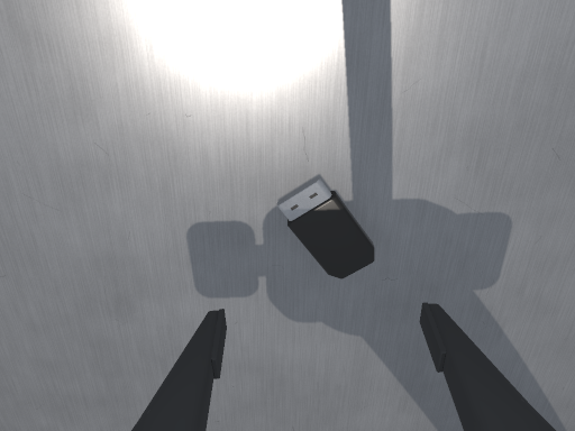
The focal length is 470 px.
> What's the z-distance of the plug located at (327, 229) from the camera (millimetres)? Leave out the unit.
207
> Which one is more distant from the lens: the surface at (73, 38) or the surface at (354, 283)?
surface at (354, 283)
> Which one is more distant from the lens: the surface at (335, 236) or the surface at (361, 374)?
surface at (361, 374)
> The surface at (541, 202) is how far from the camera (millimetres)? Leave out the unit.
210
